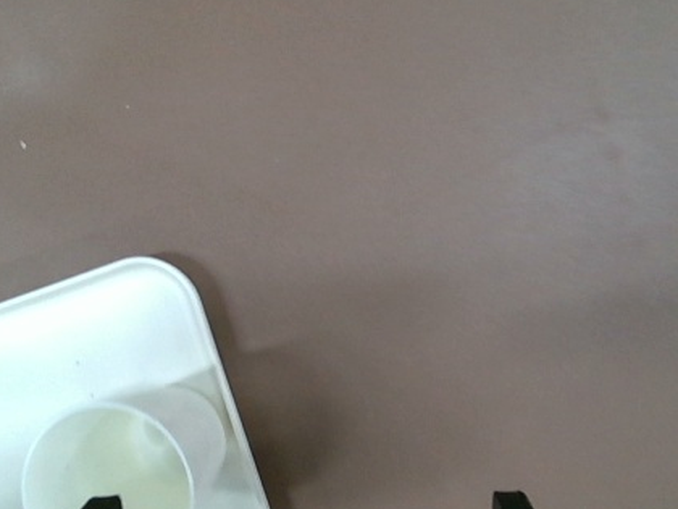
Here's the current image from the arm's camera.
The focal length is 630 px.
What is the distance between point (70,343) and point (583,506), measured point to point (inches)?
11.4

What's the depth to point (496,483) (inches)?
12.8

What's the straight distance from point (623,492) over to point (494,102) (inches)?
8.4

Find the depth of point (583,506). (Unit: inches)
12.6

